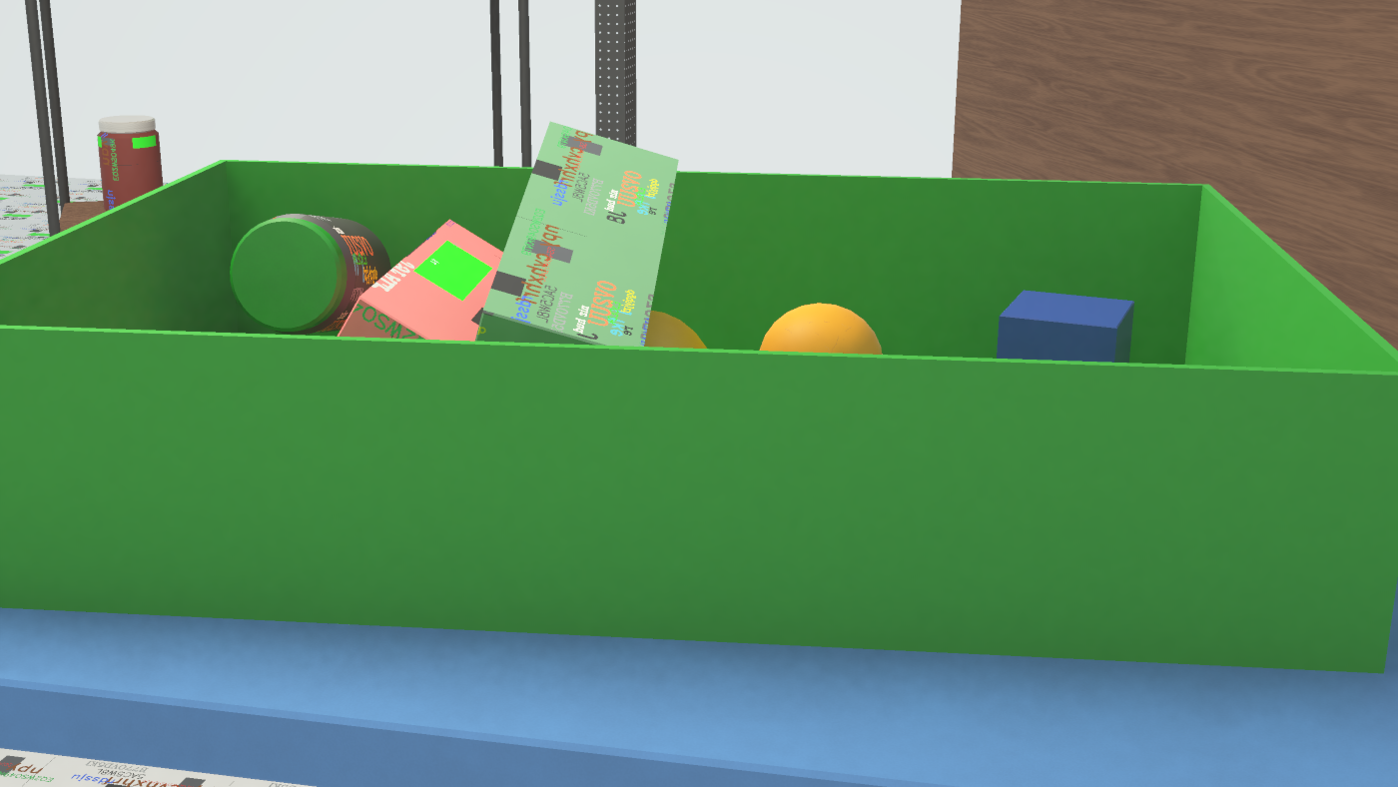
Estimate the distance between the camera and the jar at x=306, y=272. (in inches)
36.2 inches
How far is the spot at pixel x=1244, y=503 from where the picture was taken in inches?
25.2 inches
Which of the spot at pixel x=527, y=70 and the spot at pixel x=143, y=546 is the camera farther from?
The spot at pixel x=527, y=70
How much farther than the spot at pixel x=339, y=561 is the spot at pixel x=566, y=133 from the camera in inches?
7.1 inches
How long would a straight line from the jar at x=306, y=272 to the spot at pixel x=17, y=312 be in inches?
6.7 inches
